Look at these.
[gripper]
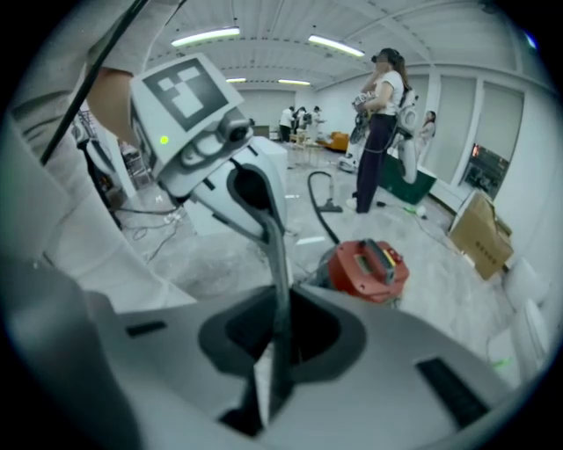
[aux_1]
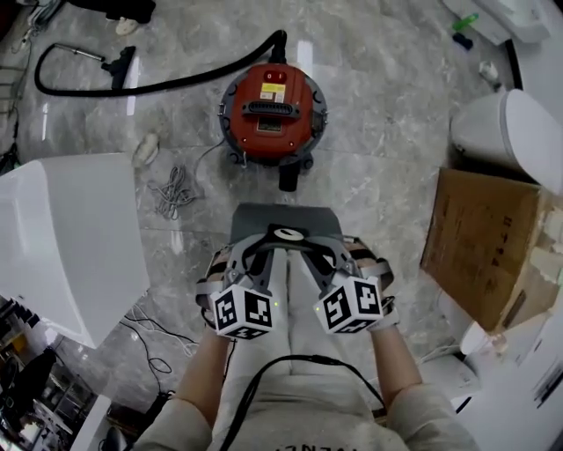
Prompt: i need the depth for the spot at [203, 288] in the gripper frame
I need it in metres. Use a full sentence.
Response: By my estimate, the spot at [203, 288] in the gripper frame is 0.650 m from the camera.

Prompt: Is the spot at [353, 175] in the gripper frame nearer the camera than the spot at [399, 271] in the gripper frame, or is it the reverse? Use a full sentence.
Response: Of the spot at [399, 271] in the gripper frame and the spot at [353, 175] in the gripper frame, the one nearer the lens is the spot at [399, 271] in the gripper frame.

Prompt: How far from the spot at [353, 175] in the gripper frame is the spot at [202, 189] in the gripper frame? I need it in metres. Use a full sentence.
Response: The 3D distance between the spot at [202, 189] in the gripper frame and the spot at [353, 175] in the gripper frame comes to 2.668 m.

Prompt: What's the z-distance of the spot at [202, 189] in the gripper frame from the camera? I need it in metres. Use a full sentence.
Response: In camera coordinates, the spot at [202, 189] in the gripper frame has a depth of 0.105 m.

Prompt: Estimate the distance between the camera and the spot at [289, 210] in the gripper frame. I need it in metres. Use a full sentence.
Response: Looking through the camera, the spot at [289, 210] in the gripper frame is about 1.291 m away.

